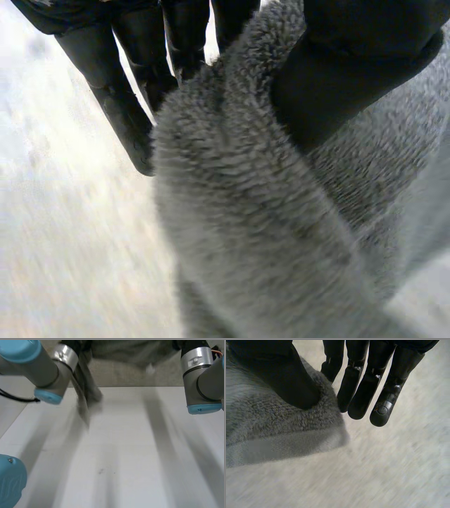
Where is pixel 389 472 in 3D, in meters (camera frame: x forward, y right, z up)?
(0.550, 0.212, -0.198)

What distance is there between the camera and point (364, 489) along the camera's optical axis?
517mm

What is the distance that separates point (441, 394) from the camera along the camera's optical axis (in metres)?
0.699

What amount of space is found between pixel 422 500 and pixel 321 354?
2.505 ft

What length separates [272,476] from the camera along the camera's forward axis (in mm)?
474

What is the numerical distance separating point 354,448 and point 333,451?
0.273 ft

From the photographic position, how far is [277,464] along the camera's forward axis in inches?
19.20

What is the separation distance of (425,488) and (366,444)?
0.982 ft

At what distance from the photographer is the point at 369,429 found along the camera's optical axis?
0.589m

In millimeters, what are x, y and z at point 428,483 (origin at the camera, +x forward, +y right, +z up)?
(563, 380, -250)

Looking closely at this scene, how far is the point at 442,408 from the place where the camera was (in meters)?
0.676

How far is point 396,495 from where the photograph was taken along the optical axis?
529 mm

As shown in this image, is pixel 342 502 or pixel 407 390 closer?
pixel 342 502

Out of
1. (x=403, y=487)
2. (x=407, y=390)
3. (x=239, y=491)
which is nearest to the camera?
(x=239, y=491)

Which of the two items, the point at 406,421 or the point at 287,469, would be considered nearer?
the point at 287,469

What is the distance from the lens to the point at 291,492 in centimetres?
47.1

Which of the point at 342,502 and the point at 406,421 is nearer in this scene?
the point at 342,502

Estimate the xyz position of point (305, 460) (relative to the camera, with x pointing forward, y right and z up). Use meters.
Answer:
(0.509, -0.118, -0.141)

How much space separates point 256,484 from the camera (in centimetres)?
45.8

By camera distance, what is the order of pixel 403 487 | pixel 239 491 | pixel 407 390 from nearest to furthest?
pixel 239 491 → pixel 403 487 → pixel 407 390

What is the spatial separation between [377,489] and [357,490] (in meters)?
0.078

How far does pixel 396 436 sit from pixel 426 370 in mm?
430

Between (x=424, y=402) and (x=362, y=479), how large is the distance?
48.1 cm
